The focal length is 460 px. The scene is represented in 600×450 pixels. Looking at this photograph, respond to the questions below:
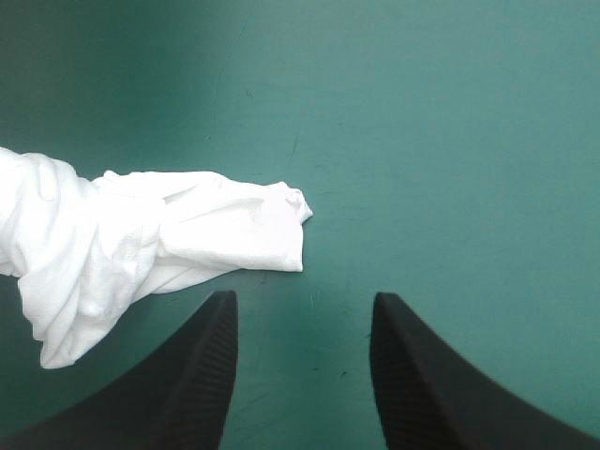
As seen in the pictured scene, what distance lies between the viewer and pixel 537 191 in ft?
1.124

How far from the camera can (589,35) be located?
36.7 cm

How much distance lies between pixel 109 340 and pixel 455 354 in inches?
11.49

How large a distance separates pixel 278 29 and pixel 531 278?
0.266m

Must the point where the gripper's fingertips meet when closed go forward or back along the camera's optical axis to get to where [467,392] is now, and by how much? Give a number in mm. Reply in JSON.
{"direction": "back", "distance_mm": 47}

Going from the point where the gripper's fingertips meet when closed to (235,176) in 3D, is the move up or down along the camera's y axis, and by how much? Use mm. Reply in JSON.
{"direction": "up", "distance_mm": 52}

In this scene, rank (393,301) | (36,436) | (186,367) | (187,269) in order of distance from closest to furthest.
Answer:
(36,436) < (186,367) < (393,301) < (187,269)

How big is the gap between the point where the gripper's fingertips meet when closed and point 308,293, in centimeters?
20.9

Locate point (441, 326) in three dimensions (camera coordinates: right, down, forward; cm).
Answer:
(9.9, 8.6, 32.4)

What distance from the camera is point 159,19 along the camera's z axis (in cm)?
37.3

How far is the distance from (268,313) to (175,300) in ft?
0.217

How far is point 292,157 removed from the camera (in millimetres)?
349

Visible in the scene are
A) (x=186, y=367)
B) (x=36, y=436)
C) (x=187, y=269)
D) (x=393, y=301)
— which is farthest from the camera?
(x=187, y=269)

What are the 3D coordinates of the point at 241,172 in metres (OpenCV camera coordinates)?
(-0.043, -0.023, 0.346)

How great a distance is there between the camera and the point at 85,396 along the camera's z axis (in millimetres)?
315

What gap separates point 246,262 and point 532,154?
0.227m

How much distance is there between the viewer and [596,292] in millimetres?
328

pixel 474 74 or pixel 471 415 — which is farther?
pixel 474 74

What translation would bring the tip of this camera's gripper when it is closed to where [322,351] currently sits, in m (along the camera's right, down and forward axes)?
(0.015, 0.070, 0.199)

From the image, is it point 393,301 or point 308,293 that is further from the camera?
point 308,293

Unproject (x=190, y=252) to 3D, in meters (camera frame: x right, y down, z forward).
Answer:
(-0.076, 0.035, 0.324)

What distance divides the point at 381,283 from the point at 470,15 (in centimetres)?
22.4

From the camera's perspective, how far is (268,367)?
31.9 cm

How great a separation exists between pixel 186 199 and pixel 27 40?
18.5 cm

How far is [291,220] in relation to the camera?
321 mm

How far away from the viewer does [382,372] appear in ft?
0.354

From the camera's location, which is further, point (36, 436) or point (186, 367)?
point (186, 367)
